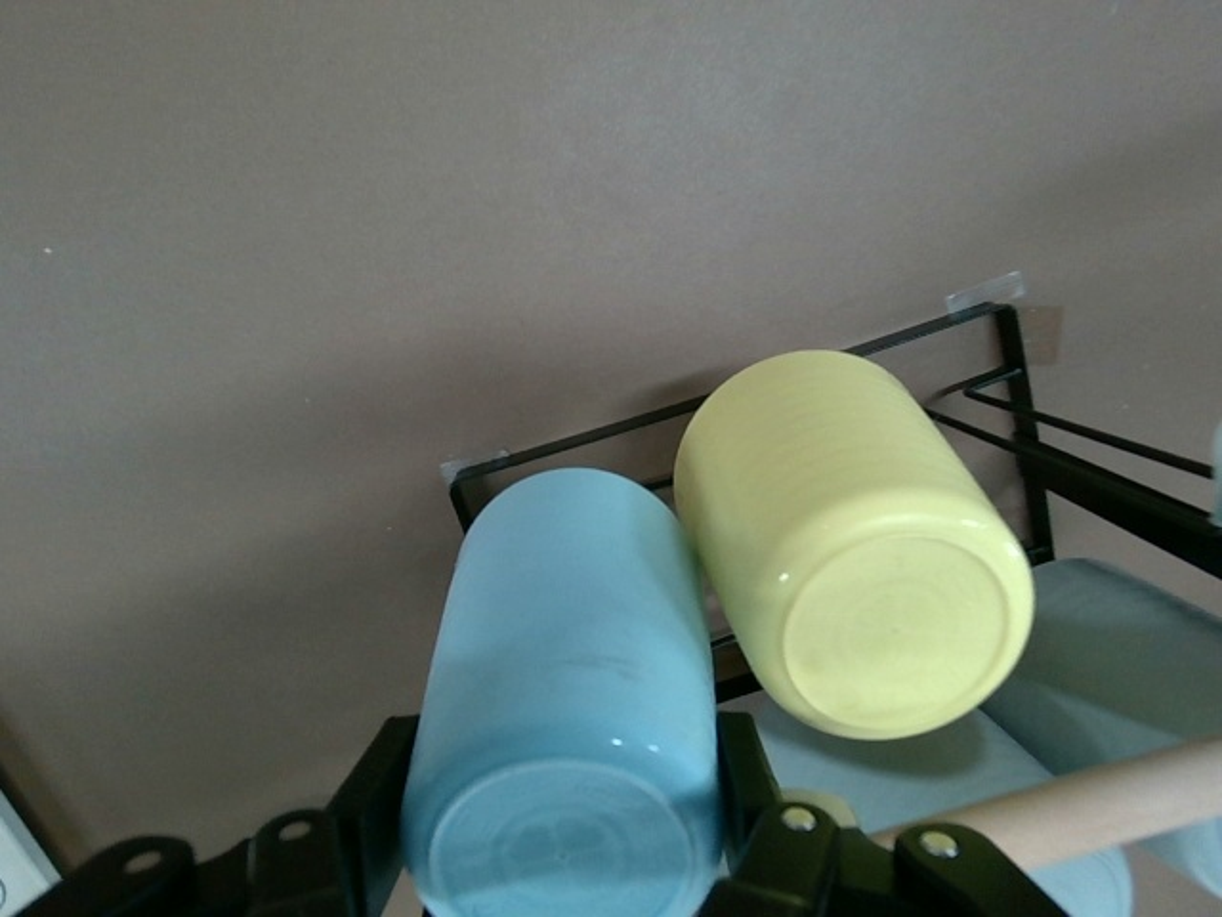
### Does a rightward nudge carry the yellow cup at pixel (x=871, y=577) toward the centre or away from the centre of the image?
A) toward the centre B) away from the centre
B

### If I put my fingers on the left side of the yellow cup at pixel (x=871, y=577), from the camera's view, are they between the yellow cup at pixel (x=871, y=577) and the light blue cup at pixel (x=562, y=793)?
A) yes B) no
A

